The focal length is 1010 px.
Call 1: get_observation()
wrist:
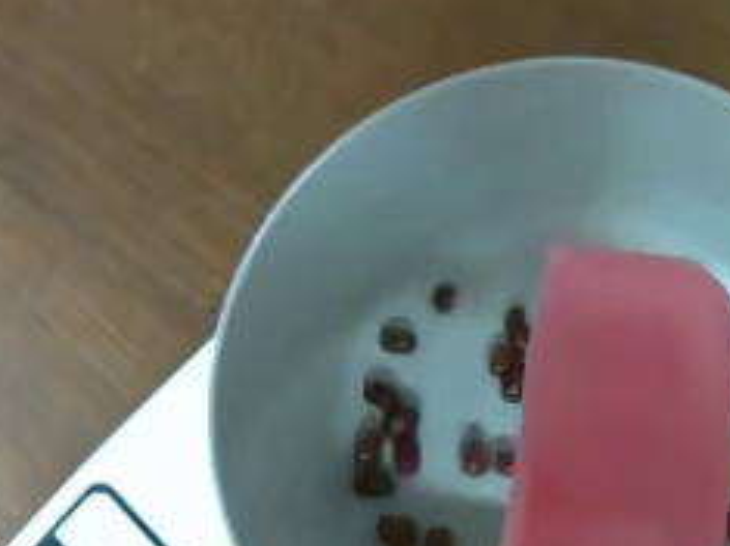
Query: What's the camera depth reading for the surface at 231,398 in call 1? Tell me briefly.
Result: Its depth is about 17.6 centimetres.
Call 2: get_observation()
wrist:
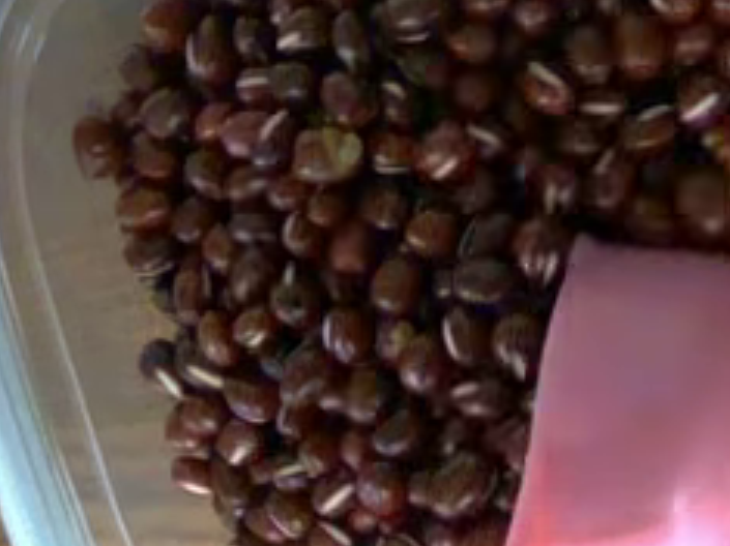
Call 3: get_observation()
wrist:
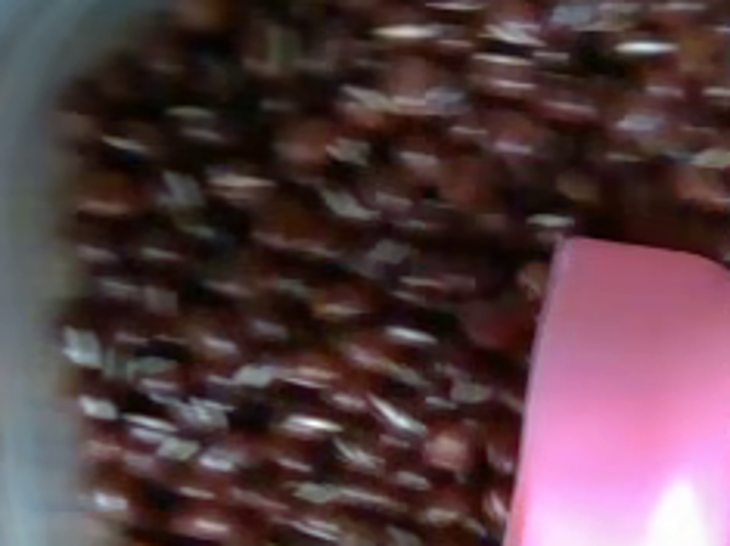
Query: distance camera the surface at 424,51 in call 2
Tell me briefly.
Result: The depth is 12.1 centimetres.
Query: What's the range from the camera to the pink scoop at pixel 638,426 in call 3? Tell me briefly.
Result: Roughly 11.2 centimetres.
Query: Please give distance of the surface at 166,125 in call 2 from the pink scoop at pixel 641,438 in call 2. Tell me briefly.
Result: About 7.3 centimetres.
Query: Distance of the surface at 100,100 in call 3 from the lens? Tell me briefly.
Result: The camera is 12.1 centimetres from the surface at 100,100 in call 3.
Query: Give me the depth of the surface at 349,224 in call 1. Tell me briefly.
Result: Its depth is about 19.3 centimetres.
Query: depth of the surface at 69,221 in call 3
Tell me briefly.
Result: I'd estimate 12.5 centimetres.
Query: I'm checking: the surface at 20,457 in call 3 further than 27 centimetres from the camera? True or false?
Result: false
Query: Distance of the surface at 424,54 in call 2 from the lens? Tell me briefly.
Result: Maybe 12.1 centimetres.
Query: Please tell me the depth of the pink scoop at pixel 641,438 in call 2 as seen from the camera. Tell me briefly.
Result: I'd say 10.4 centimetres.
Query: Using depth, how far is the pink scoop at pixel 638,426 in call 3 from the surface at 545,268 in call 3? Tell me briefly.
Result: I get 2.6 centimetres.
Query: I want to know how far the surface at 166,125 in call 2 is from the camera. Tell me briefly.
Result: Depth: 13.5 centimetres.
